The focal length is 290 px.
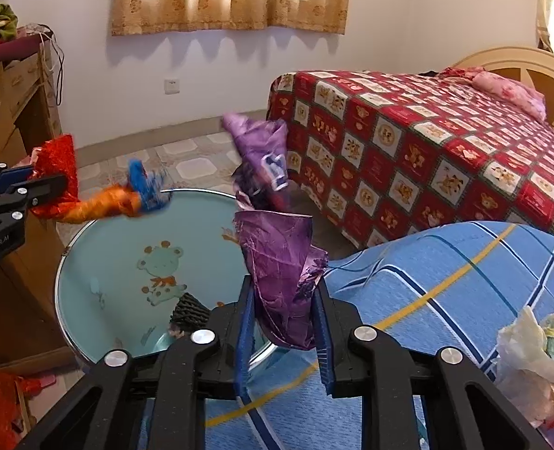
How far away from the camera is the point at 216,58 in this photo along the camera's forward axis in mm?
1479

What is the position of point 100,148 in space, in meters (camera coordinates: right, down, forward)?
(-1.034, -0.432, 1.409)

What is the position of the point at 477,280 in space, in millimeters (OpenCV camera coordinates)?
(187, 55, 220)

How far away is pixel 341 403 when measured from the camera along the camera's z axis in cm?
14.1

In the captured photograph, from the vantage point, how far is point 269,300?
0.344 feet

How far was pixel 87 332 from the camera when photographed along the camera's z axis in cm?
20.9

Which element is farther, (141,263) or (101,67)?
(101,67)

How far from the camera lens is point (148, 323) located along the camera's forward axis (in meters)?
0.368

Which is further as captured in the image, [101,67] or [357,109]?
[101,67]

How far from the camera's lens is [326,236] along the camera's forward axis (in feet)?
3.644

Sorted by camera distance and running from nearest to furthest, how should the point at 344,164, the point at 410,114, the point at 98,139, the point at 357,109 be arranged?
the point at 410,114 < the point at 357,109 < the point at 344,164 < the point at 98,139

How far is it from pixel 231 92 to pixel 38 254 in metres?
1.520

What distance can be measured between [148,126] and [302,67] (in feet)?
3.756

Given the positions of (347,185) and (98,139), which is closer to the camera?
(347,185)

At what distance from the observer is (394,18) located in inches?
75.87

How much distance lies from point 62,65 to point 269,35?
125.9cm

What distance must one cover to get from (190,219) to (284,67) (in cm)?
179.7

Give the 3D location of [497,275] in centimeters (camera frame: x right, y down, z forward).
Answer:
(22.3, 5.5, 22.6)

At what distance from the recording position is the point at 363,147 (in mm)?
737

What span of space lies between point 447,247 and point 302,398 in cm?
20.3

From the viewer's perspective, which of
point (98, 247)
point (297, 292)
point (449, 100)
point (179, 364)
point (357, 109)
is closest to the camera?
point (179, 364)

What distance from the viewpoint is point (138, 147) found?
1555 mm
